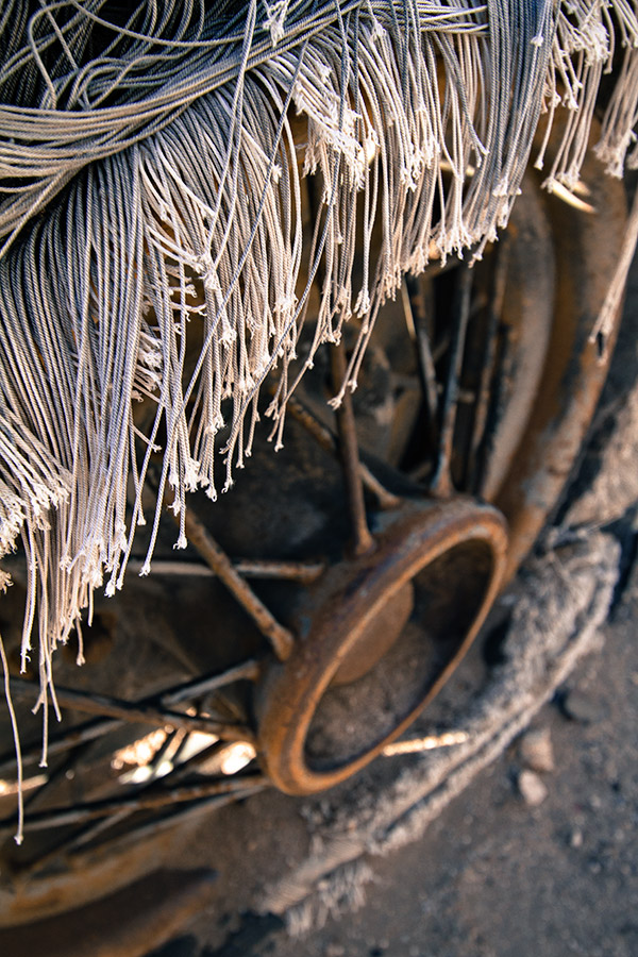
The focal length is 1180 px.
Operator: From end to end, how long is the rusted metal ring? Report lengths in metres.
Robot: I'd put the rusted metal ring at 0.190 meters.
